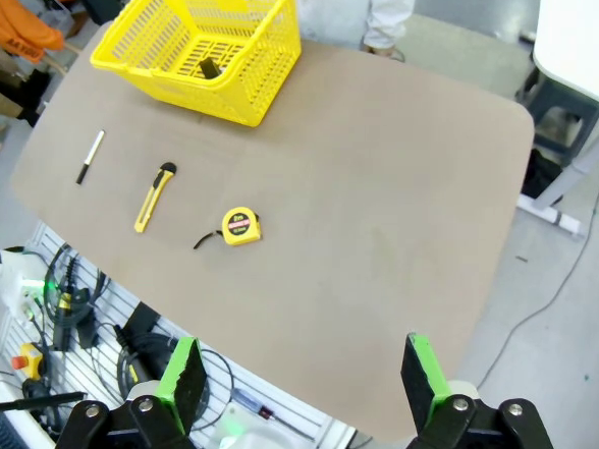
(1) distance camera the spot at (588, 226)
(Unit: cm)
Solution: Maybe 126.7 cm.
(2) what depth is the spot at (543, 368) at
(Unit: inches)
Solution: The camera is 46.4 in from the spot at (543, 368).
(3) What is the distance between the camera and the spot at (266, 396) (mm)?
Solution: Roughly 661 mm from the viewpoint.
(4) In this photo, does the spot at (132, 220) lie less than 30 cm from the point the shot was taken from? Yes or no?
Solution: No
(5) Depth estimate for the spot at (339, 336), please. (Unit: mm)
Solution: The spot at (339, 336) sits about 526 mm away.
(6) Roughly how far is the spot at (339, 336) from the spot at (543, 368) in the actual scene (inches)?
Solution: That's roughly 47.2 in.
